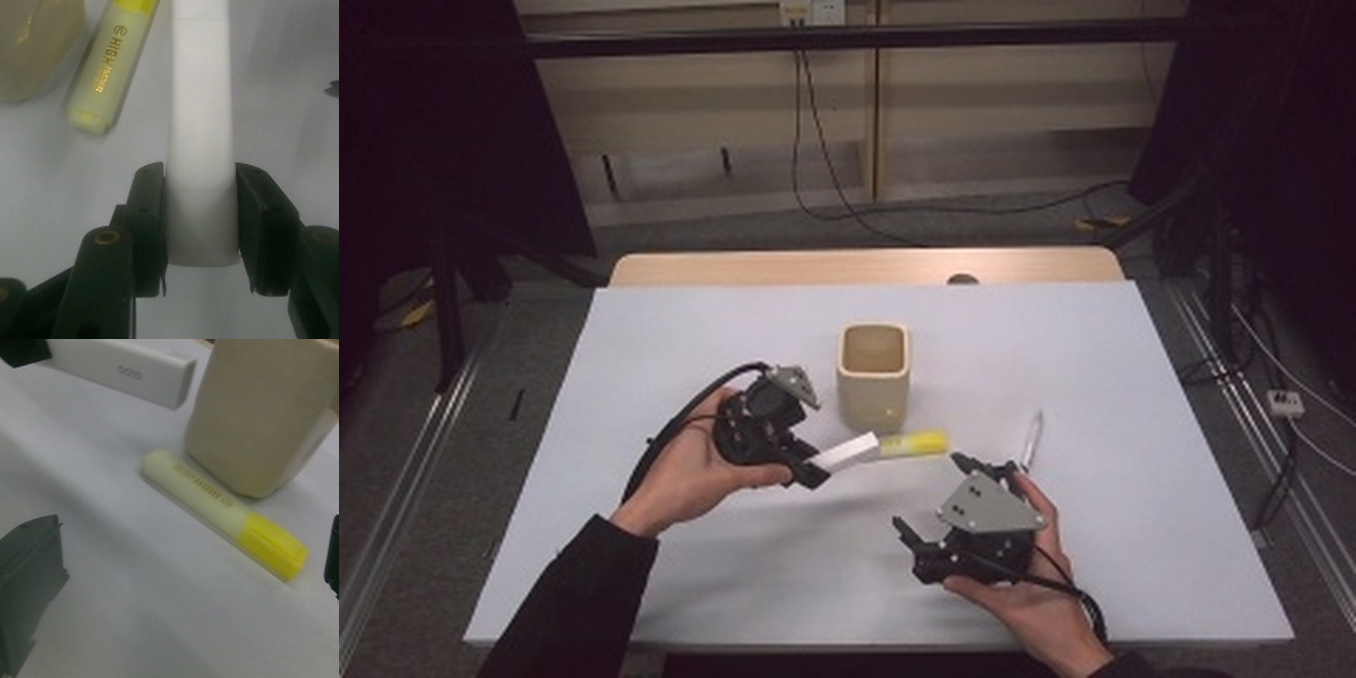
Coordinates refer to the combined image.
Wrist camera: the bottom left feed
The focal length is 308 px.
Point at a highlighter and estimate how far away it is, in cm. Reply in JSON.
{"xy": [228, 511], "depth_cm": 19.0}
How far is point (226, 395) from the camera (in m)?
0.192
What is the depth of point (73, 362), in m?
0.127
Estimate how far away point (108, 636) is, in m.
0.133
